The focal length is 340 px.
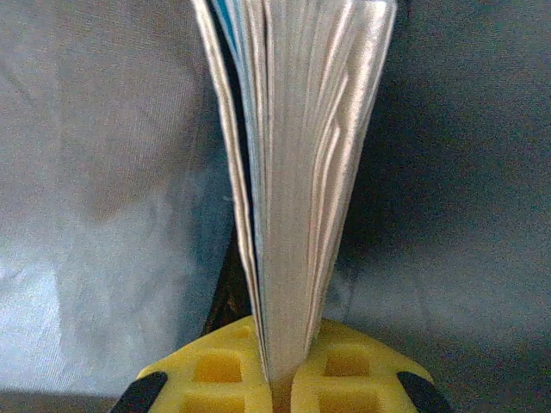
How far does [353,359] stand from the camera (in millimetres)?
70

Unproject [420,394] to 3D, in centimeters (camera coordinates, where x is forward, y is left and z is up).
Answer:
(5.5, -2.4, -3.1)

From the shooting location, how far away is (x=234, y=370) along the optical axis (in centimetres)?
7.0

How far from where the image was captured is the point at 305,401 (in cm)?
5.4

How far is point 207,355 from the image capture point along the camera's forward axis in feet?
0.230

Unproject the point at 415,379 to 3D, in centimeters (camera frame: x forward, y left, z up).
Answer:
(6.0, -2.5, -3.1)

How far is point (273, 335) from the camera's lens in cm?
6.6

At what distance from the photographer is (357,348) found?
0.232 feet

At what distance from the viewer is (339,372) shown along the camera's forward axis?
7.1cm

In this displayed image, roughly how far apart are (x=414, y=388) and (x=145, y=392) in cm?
4.6

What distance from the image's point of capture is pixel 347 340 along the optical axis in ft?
0.246

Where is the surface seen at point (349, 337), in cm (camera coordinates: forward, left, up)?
(7.7, -1.7, -3.0)

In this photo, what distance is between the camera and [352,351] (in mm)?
71
